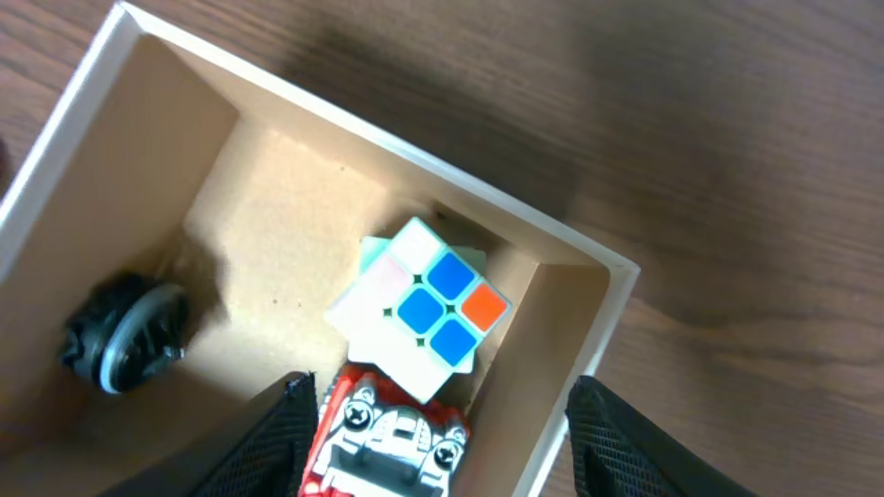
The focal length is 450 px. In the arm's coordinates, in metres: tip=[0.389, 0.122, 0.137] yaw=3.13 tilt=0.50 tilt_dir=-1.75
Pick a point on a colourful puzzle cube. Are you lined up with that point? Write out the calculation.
Colourful puzzle cube: pixel (419, 309)
Spot straight below the gripper: (419, 346)
Gap right in the picture ~ 0.000 m
Gap up in the picture ~ 0.015 m
Picture right, in the arm's axes = (cos(yaw), sin(yaw)) = (cos(3.13), sin(3.13)) = (-1.000, 0.012)
Picture up, in the arm's axes = (-sin(yaw), cos(yaw)) = (-0.012, -1.000)
Move = gap right * picture right + gap up * picture up = 0.000 * (-1.000, 0.012) + 0.015 * (-0.012, -1.000) = (0.000, -0.015) m
Target = tip + move = (0.389, 0.122) + (0.000, -0.015) = (0.389, 0.107) m
Length of the move = sqrt(0.000**2 + (-0.015)**2) = 0.015 m
Lined up (within 0.02 m)? 0.015 < 0.02, so yes
